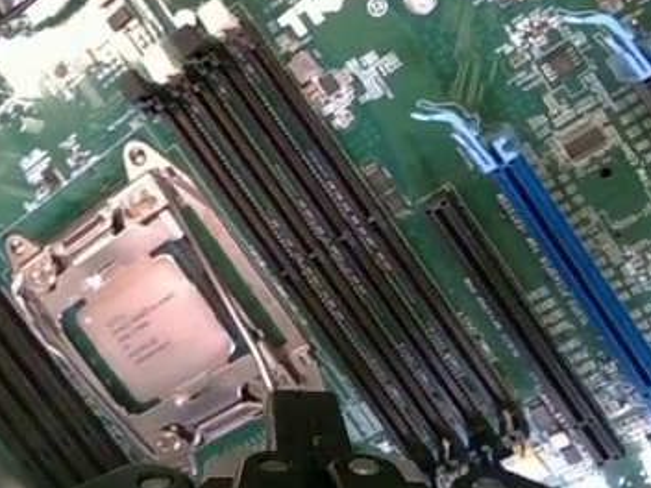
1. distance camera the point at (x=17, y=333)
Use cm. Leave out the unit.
24.4
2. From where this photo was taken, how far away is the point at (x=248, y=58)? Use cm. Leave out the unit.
20.0
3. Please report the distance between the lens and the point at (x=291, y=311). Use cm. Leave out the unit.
22.8
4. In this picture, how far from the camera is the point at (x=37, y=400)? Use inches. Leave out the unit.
9.9
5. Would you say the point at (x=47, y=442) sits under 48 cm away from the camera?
Yes.
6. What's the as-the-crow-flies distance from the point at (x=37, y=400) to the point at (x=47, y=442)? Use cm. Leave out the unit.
1.7
